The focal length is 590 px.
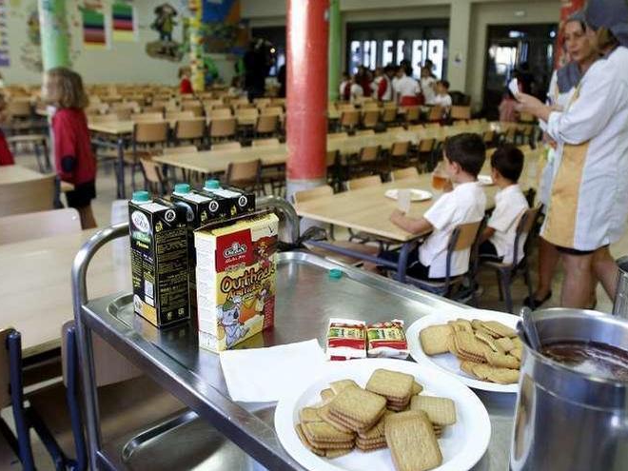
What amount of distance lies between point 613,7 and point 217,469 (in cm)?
220

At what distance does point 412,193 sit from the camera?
366 cm

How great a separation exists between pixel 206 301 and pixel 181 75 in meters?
14.3

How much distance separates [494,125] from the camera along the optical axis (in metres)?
8.10

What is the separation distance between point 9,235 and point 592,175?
2.48m

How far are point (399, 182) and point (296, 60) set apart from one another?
1281 mm

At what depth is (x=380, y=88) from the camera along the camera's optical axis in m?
12.9

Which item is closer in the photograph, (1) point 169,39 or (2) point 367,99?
(2) point 367,99

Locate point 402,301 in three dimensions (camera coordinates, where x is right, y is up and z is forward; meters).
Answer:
(0.20, -0.15, 1.33)

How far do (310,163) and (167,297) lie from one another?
145 inches

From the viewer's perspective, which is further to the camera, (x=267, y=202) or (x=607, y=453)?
(x=267, y=202)

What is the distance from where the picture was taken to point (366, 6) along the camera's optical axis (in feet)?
49.3

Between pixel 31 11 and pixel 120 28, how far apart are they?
227 cm

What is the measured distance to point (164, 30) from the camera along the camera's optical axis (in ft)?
56.6

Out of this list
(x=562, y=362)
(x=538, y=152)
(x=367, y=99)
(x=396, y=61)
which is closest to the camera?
(x=562, y=362)

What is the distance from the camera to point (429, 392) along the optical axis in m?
0.94

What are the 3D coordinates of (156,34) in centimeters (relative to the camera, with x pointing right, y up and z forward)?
(-454, 579, 1715)

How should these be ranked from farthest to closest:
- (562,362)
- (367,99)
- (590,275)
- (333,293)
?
(367,99)
(590,275)
(333,293)
(562,362)

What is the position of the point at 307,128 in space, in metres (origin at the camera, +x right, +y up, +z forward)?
(-0.05, 0.84, 4.68)

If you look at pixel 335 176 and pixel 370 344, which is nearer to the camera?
pixel 370 344

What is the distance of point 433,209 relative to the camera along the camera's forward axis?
2.86 metres

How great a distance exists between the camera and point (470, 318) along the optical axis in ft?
3.93

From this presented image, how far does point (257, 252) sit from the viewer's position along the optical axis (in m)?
1.13
